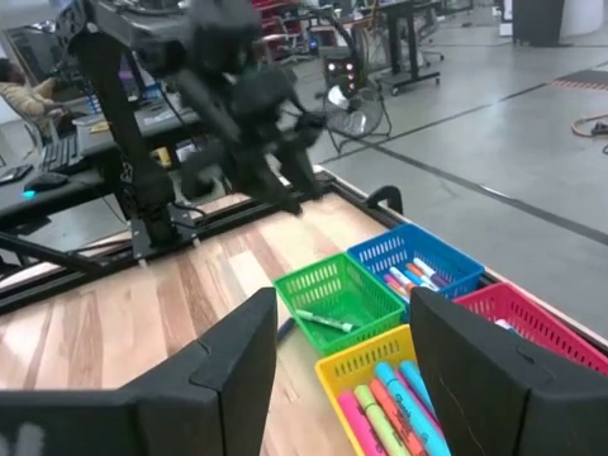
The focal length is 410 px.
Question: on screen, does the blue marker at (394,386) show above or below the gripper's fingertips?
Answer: below

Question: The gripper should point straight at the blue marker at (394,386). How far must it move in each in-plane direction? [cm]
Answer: 7.7 cm to the right; 22.8 cm down

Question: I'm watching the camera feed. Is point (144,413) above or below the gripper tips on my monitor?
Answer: below

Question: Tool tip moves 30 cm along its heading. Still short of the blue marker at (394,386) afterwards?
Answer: no

